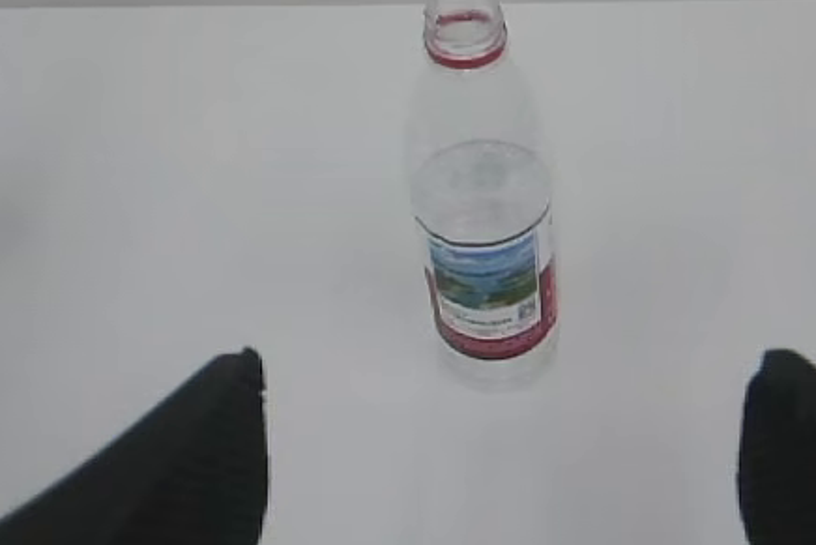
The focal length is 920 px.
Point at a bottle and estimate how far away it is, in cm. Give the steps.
Location: (478, 173)
Opposite edges: (410, 197), (552, 180)
Span in pixels = √((552 - 410)² + (197 - 180)²) = 143 px
Actual span ≈ 6.0 cm
Depth = focal length × actual span / span in pixels = 920 × 6.0 / 143 = 38.6 cm
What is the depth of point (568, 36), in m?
0.654
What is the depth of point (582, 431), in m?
0.444
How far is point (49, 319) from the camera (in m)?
0.507
